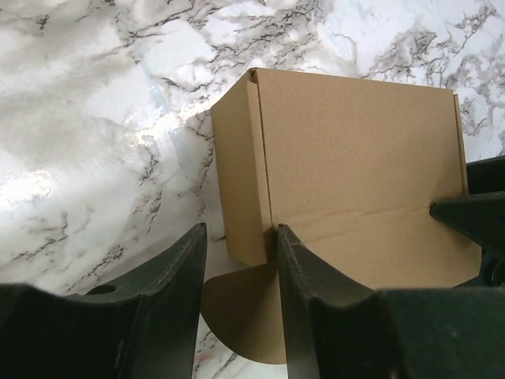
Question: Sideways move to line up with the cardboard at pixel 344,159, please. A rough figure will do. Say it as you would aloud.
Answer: right two inches

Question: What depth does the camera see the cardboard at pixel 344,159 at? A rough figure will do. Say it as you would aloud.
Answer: seven inches

